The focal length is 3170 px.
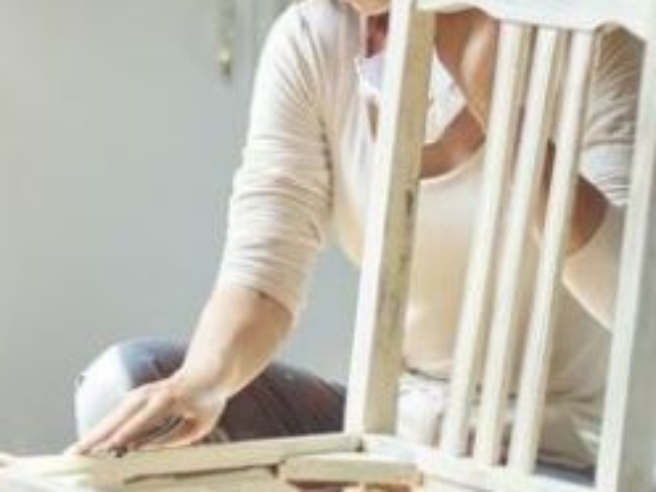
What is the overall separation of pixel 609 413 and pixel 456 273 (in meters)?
0.48

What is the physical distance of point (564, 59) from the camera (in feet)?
8.21

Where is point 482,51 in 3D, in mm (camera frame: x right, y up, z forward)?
(137, 172, 2819)

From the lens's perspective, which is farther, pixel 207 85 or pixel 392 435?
pixel 207 85

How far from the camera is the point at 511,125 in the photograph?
254cm

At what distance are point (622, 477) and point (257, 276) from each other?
0.50 meters

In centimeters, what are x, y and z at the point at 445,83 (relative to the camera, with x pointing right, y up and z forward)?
(11, 15, 288)

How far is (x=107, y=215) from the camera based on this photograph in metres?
4.26

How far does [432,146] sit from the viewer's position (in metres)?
2.86

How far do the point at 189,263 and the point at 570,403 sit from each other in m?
1.45

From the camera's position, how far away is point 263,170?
288 cm

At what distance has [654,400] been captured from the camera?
7.95 ft

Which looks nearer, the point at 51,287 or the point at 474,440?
the point at 474,440

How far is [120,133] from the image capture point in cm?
425

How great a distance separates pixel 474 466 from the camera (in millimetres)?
2538

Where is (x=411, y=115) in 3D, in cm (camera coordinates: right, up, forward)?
(7, 11, 264)

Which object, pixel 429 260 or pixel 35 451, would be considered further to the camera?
pixel 35 451

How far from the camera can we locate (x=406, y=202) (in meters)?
2.65

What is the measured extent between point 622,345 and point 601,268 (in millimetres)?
203

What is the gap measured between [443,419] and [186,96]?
159cm

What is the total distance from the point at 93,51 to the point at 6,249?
0.29 meters
